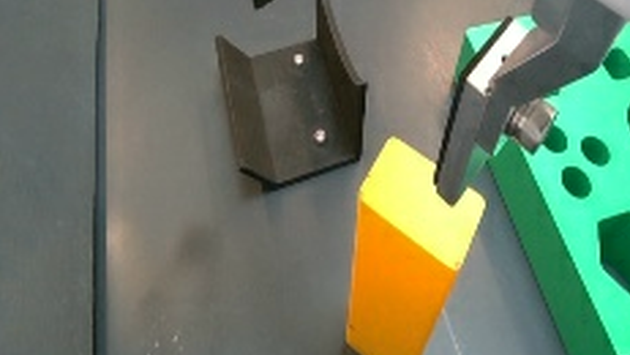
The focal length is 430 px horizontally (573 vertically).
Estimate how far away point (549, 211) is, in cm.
30.6
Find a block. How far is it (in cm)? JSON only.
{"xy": [413, 247], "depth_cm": 18.3}
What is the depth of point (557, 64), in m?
0.096
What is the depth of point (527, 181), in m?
0.326
